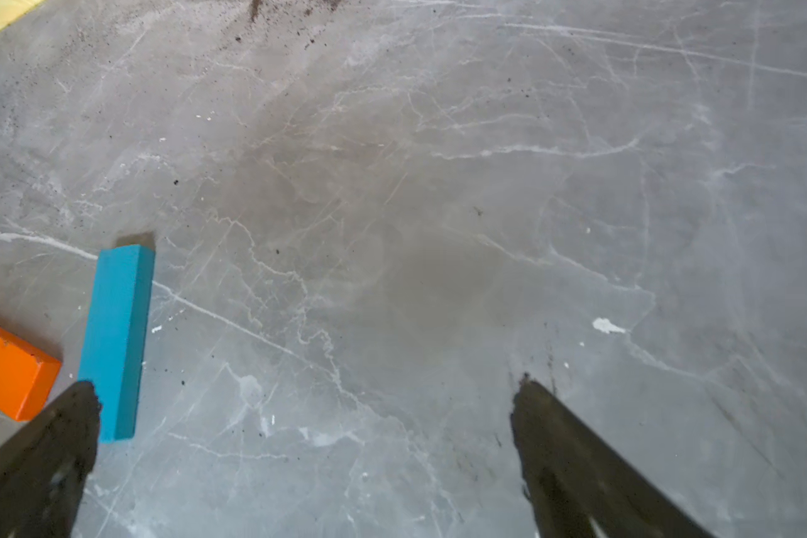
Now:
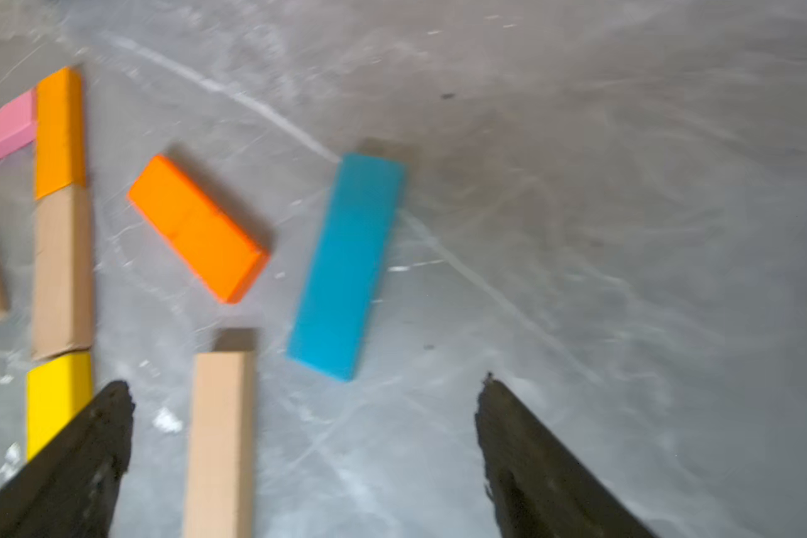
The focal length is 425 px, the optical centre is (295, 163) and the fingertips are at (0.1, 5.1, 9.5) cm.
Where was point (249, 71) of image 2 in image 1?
[36, 214]
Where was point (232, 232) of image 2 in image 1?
[22, 354]
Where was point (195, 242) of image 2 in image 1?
out of view
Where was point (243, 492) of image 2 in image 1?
out of view
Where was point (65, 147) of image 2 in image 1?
out of view
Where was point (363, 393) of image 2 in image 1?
[140, 447]
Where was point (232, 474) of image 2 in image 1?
out of view
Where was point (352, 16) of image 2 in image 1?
[108, 145]
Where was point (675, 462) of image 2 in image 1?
[342, 389]
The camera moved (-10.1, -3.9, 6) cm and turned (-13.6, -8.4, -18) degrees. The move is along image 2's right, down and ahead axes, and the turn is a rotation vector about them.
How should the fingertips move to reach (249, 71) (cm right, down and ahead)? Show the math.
In image 1: (36, 214)
Lens distortion: small
With the camera's turn undone = (36, 214) rotated by (13.6, 8.4, 18) degrees = (122, 45)
Disparity in x = 122 - 249 = -127 px
Pixels from centre = 122 - 295 = -173 px
Depth = (focal length * move right - pixels from centre * move ahead) / disparity = (425 * (-10.1) - (-173) * 6) / (-127) = (-4292.5 - (-1038)) / (-127) = -3254.5 / (-127) = 25.6 cm
Right of the camera ~ -2.8 cm
Down from the camera ~ -5.2 cm
Offset = (right, down, depth) - fingertips = (-2.8, -5.2, 25.6) - (0.1, 5.1, 9.5) = (-2.9, -10.3, 16.1) cm
Between the fingers? no
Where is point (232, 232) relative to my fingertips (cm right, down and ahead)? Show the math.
In image 1: (22, 354)
Lens distortion: small
With the camera's turn undone = (22, 354) rotated by (13.6, 8.4, 18) degrees = (89, 163)
Disparity in x = 89 - 232 = -143 px
Pixels from centre = 89 - 295 = -206 px
Depth = (focal length * move right - pixels from centre * move ahead) / disparity = (425 * (-10.1) - (-206) * 6) / (-143) = (-4292.5 - (-1236)) / (-143) = -3056.5 / (-143) = 21.4 cm
Right of the camera ~ -3.2 cm
Down from the camera ~ 3.2 cm
Offset = (right, down, depth) - fingertips = (-3.2, 3.2, 21.4) - (0.1, 5.1, 9.5) = (-3.3, -1.9, 11.9) cm
Between the fingers? no
